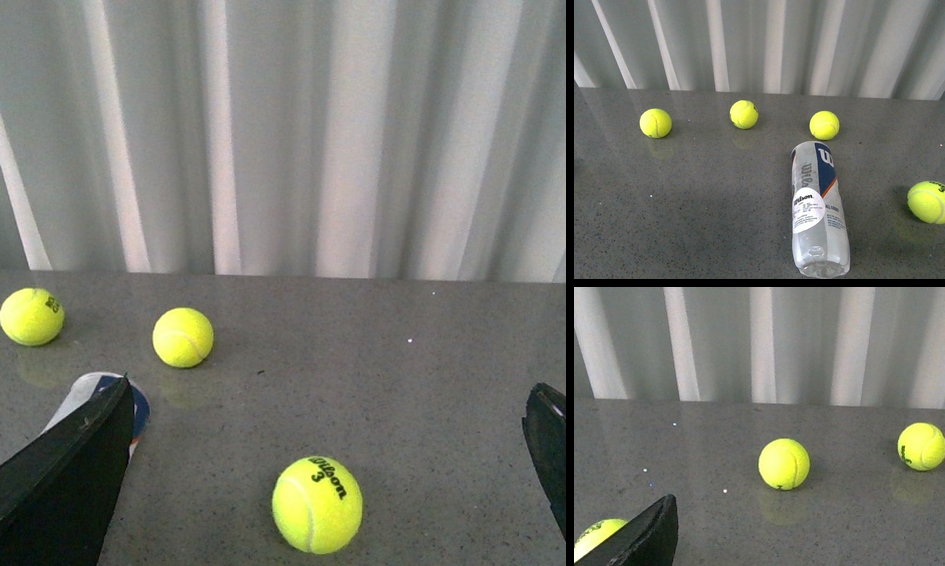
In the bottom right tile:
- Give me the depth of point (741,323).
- Around 0.687 metres.
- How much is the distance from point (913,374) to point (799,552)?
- Around 0.428 metres.
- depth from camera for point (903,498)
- Around 0.514 metres.
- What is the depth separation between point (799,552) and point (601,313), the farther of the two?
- Around 0.239 metres.
